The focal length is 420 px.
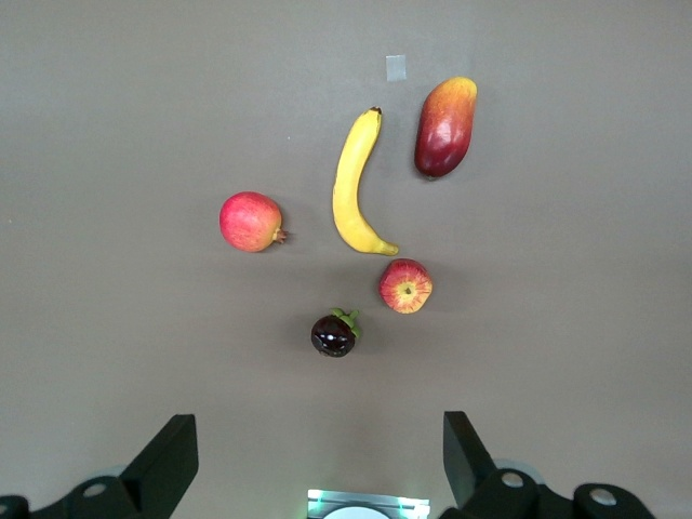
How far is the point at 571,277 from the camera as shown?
57.3 centimetres

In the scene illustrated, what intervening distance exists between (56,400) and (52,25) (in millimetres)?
552

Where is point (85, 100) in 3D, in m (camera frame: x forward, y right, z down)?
(0.558, -0.354, -0.221)

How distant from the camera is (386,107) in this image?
53.8 cm

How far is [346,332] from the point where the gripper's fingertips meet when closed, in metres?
0.393

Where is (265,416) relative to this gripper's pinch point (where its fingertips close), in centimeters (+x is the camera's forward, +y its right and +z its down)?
(48.8, -12.1, 17.6)

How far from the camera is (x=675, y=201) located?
1.776 feet

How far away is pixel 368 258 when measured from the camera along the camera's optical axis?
58.5 centimetres

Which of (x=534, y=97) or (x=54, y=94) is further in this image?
(x=54, y=94)

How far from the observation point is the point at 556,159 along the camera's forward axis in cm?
53.9

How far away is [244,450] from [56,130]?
0.545 meters

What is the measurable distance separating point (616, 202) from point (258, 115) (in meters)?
0.484

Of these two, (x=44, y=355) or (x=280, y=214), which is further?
(x=44, y=355)

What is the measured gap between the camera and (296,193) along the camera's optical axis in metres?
0.570

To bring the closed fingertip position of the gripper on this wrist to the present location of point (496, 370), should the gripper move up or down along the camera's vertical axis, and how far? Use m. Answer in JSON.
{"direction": "down", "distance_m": 0.093}

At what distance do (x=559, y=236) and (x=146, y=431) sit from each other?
694 mm

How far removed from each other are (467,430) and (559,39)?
1.789ft

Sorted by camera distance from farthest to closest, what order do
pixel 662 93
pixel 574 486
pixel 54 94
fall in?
pixel 574 486, pixel 54 94, pixel 662 93

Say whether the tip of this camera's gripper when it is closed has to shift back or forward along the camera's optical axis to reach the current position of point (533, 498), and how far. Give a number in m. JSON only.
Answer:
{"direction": "back", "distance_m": 0.066}

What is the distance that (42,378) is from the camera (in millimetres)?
662

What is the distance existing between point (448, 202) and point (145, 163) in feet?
1.367

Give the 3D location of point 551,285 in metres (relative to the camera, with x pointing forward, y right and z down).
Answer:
(0.577, 0.280, 0.030)

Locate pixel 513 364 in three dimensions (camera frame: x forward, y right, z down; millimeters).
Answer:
(608, 238, 147)

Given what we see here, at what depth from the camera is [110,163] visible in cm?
57.6

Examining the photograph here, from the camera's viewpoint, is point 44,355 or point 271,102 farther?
point 44,355

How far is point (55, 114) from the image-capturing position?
564mm

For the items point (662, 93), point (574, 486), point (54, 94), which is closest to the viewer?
point (662, 93)
